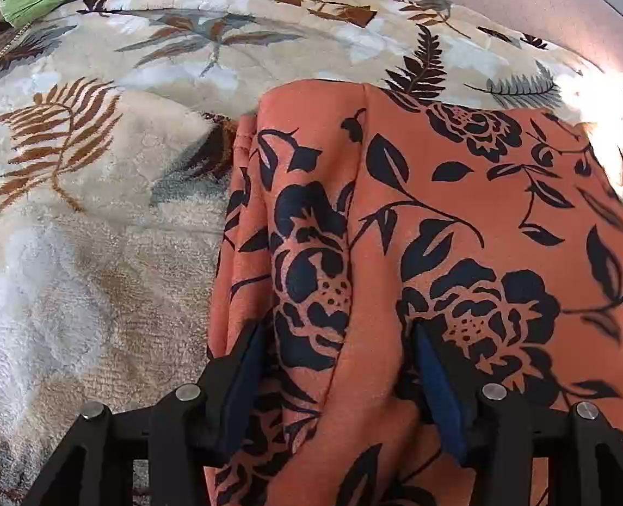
Input: is the orange floral garment at (445,217) further away than 30 centimetres from cam
Reply YES or NO.
Output: NO
